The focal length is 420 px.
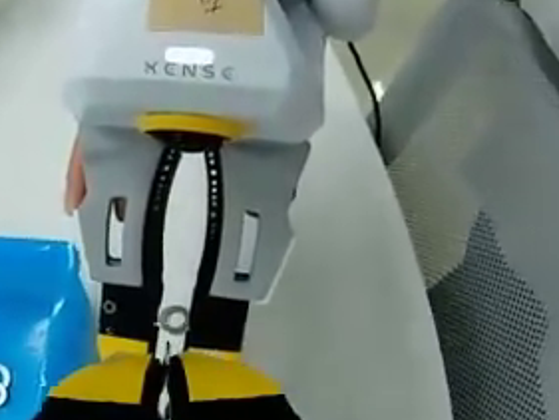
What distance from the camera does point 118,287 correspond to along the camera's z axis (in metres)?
0.15

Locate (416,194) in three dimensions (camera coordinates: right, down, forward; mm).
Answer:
(126, -12, 370)

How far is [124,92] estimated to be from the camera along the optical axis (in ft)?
0.28

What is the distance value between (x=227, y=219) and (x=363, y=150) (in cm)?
24.0

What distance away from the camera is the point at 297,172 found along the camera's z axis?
6.09 inches

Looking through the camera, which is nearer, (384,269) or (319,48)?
(319,48)

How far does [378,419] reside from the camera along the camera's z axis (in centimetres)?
22.5

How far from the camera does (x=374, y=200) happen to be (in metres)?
0.33

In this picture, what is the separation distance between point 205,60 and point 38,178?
0.29m

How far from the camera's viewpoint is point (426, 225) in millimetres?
355

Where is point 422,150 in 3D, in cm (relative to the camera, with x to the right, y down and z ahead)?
(13.3, -5.0, 36.7)

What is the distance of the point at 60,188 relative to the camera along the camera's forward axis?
30.2cm

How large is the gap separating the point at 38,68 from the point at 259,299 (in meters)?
0.41

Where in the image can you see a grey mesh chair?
(532, 345)

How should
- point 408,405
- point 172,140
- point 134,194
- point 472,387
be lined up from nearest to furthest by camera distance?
point 172,140, point 134,194, point 408,405, point 472,387

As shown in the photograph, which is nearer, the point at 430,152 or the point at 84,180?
the point at 84,180

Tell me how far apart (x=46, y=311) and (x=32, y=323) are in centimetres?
1.2

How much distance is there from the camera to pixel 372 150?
14.49 inches
